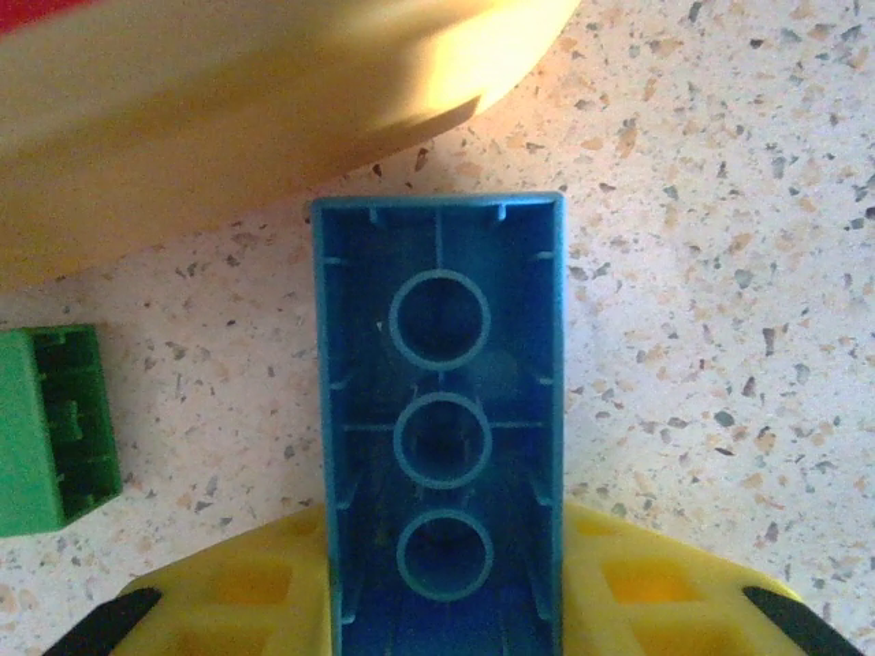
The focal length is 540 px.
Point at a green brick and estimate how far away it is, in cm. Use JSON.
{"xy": [59, 461], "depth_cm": 8.7}
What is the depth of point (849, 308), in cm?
9.2
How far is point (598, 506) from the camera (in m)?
0.09
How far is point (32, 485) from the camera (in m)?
0.08
